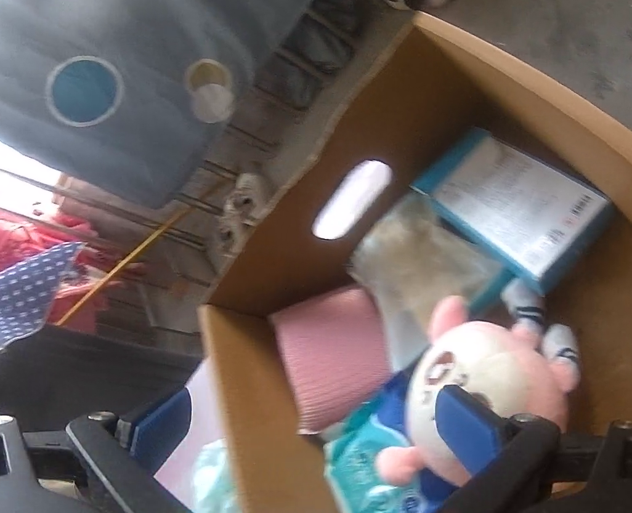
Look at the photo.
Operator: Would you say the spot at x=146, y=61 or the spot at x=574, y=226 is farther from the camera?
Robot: spot at x=146, y=61
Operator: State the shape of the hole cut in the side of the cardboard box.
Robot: It is an elongated oval with rounded ends.
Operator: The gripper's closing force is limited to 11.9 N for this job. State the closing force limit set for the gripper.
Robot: 11.9 N
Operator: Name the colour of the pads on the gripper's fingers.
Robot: Dark blue
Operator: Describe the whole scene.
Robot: A gripper is positioned over an open cardboard box holding a plush toy, a blue and white box, a ribbed pink item and some plastic packages. Beside the box are a grey cloth with round patches, metal bars and some reddish material. A pair of light shoes can be seen in the background.
